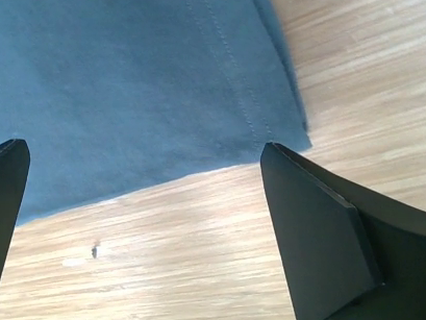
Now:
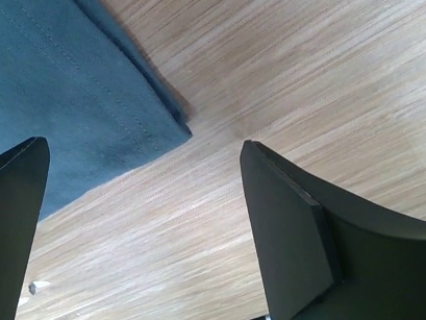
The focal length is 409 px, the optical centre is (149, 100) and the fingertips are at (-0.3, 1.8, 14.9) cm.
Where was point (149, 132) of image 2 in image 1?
[273, 134]
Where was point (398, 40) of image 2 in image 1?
out of view
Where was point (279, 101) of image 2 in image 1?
[400, 134]
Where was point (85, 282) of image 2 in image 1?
[145, 259]
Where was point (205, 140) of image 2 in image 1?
[317, 153]
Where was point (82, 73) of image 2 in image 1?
[235, 67]
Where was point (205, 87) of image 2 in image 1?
[337, 105]
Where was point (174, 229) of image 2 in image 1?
[252, 229]
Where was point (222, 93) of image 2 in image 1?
[349, 114]
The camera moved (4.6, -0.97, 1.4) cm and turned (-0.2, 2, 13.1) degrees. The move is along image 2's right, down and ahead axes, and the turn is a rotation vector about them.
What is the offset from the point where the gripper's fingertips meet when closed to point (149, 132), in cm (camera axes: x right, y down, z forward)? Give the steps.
Same point in image 1: (273, 134)
Lens distortion: small
With the camera's turn undone = (273, 134) rotated by (0.2, -2, -13.1) degrees = (262, 105)
Disparity in x = 262 − 149 = 113 px
Pixels from centre = 262 − 149 = 113 px
Depth = (focal length × move right − pixels from centre × move ahead) / disparity = (409 × 4.6 − 113 × 1.4) / 113 = (1881.4 − 158.2) / 113 = 1723.2 / 113 = 15.2 cm
Right of the camera = (x − centre x) × depth / focal length = (149 − 149) × 15.2 / 409 = 0.0 cm
Down from the camera = (y − centre y) × depth / focal length = (132 − 100) × 15.2 / 409 = 1.2 cm
Offset = (right, down, depth) − fingertips = (0.0, 1.2, 15.2) − (-0.3, 1.8, 14.9) = (0.3, -0.6, 0.3) cm
Between the fingers? maybe
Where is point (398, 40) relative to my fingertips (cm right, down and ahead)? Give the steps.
Same point in image 1: out of view, so can't triangulate
Depth by eye ≈ 13.1 cm
Right of the camera = (x − centre x) × depth / focal length = (398 − 149) × 13.1 / 409 = 8.0 cm
Down from the camera = (y − centre y) × depth / focal length = (40 − 100) × 13.1 / 409 = -1.9 cm
Offset = (right, down, depth) − fingertips = (8.0, -1.9, 13.1) − (-0.3, 1.8, 14.9) = (8.3, -3.7, -1.8) cm
Between the fingers? no
